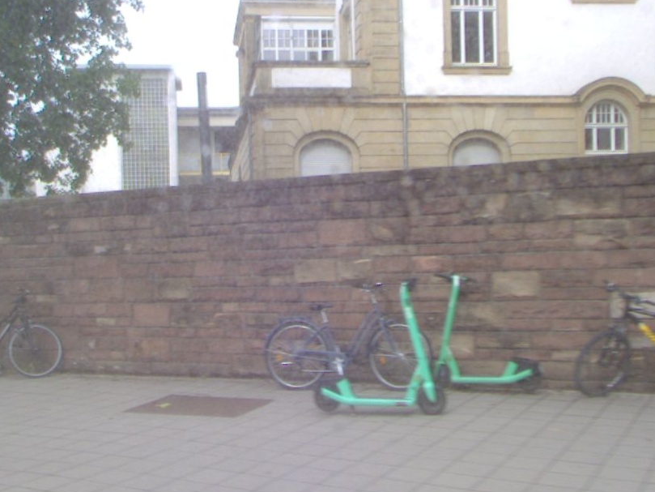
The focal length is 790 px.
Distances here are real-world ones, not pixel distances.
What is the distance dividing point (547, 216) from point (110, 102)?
14.8 meters

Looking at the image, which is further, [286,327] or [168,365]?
[168,365]

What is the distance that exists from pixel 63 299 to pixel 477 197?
546 cm

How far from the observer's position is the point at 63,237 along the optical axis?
10215 millimetres

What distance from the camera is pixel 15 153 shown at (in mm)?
19050

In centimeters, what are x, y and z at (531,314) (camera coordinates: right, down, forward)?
(206, 67, 825)

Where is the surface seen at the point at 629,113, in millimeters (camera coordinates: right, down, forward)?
(9177, -3870, 25147)

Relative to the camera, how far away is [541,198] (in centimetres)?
821

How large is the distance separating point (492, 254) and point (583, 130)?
17847mm

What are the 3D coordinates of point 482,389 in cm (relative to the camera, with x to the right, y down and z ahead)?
(158, 142, 825)

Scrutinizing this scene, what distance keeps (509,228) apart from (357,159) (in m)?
15.7

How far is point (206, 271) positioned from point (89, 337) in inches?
74.9

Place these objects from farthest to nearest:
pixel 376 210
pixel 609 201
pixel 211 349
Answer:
pixel 211 349
pixel 376 210
pixel 609 201

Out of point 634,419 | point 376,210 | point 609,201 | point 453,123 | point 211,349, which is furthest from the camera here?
point 453,123

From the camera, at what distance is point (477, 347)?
8.43 metres

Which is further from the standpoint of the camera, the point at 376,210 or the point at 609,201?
the point at 376,210

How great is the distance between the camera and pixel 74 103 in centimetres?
1933

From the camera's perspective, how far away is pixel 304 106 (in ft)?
76.9

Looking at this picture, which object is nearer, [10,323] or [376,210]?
[376,210]

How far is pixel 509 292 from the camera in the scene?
831 cm

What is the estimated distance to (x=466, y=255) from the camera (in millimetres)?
8472

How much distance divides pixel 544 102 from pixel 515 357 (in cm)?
1767

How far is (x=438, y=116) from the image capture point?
24.1m
